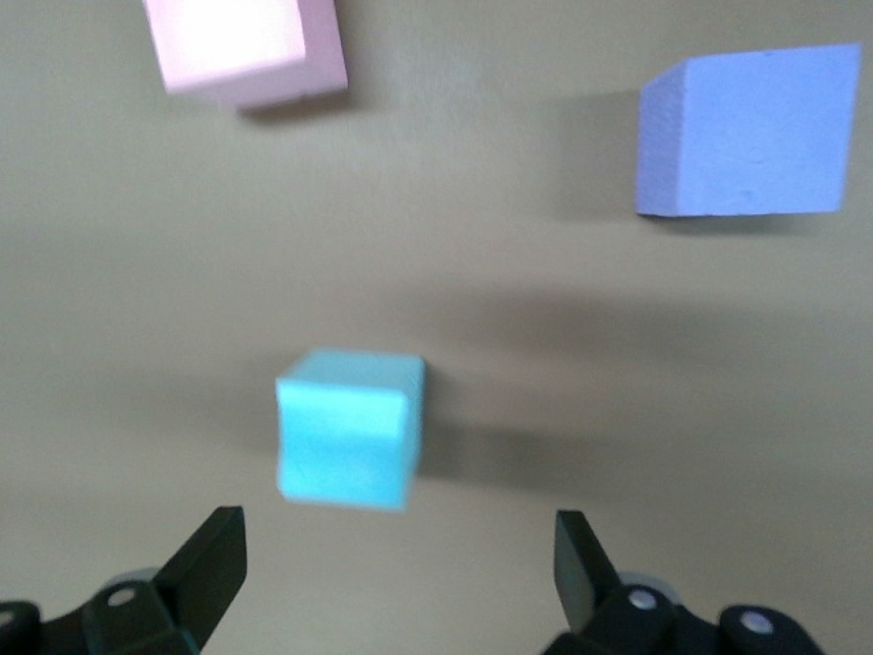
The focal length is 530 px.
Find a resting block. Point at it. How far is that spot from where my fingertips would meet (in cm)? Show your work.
Where the fingertips would meet: at (405, 521), depth ≈ 16.4 cm
Resting block: at (746, 130), depth ≈ 20.3 cm
Forward = object depth - fingertip depth = 20.3 - 16.4 = 3.9 cm
Right of the fingertips ≈ 13.0 cm
Down from the fingertips ≈ -13.7 cm
Straight-line distance = √(forward² + right² + down²) = √(3.9² + 13.0² + (-13.7)²) = 19.3 cm
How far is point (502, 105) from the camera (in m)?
0.269
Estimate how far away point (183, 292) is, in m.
0.309
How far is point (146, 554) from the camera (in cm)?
35.4
